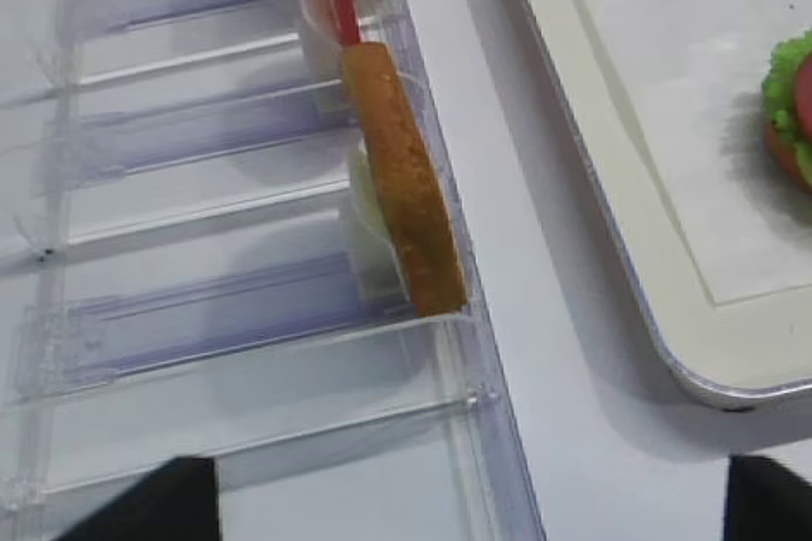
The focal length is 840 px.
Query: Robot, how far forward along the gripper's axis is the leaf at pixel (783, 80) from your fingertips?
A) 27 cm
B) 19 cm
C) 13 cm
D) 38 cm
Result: A
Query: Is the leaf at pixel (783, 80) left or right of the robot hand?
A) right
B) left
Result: A
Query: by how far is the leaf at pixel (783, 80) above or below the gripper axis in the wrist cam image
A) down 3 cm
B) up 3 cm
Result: B
